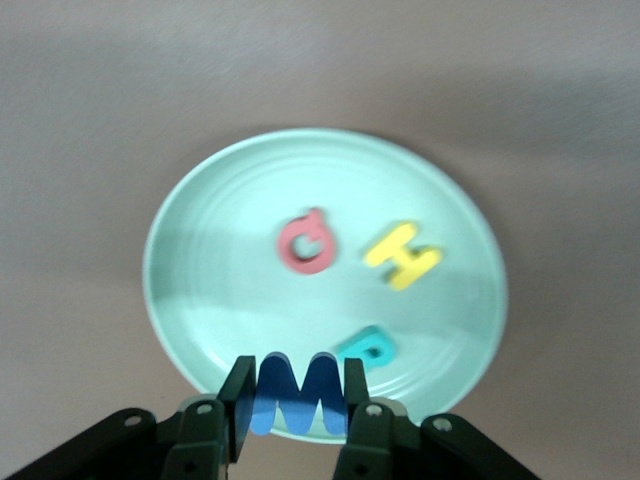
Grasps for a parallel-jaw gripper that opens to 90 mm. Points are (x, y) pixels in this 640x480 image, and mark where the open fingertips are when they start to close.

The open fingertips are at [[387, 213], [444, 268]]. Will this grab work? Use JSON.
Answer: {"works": true}

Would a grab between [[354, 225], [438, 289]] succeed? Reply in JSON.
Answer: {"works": true}

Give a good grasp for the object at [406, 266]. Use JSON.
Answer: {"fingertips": [[368, 221], [434, 283]]}

